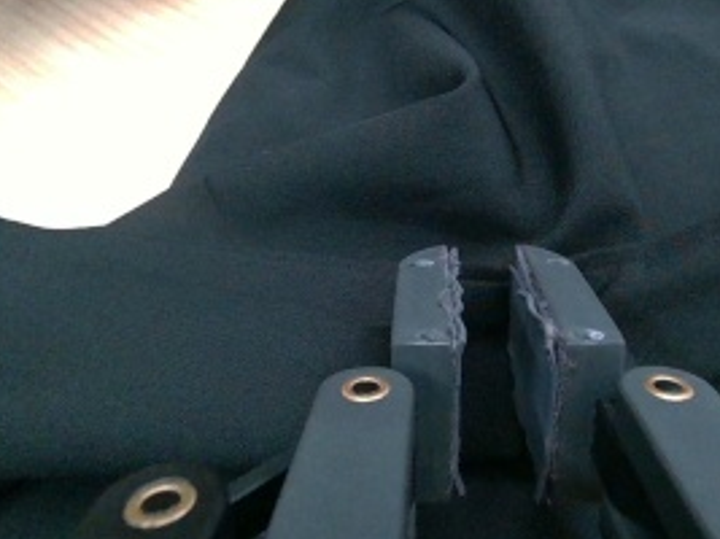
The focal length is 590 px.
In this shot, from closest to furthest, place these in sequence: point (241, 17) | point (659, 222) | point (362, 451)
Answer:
point (362, 451)
point (659, 222)
point (241, 17)

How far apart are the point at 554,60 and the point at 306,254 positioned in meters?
0.09

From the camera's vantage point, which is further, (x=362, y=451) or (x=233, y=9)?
(x=233, y=9)

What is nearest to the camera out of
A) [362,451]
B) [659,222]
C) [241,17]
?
[362,451]

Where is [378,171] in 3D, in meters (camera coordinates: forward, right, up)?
(0.154, 0.005, 0.026)

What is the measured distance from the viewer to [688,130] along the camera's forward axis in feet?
0.50

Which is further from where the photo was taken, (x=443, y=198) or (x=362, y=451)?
(x=443, y=198)

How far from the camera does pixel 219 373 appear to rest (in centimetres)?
12.4

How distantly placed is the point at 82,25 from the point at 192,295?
11.5cm

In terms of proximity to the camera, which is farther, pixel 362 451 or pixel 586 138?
pixel 586 138

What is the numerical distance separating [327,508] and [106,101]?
6.28 inches

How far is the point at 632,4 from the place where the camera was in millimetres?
175

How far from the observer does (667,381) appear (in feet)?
0.23

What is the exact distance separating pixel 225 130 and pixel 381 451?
128 millimetres

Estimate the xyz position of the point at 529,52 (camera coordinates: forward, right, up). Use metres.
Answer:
(0.166, 0.050, 0.064)

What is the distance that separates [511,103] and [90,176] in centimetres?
11.6

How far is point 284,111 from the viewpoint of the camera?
6.82 inches

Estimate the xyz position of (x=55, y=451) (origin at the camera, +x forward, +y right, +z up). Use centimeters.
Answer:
(11.1, -5.3, -3.2)

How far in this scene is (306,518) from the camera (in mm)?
54

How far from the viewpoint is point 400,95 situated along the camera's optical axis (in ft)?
0.57

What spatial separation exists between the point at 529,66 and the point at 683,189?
0.06m

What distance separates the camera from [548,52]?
163 millimetres

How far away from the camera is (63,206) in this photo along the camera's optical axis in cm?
15.5
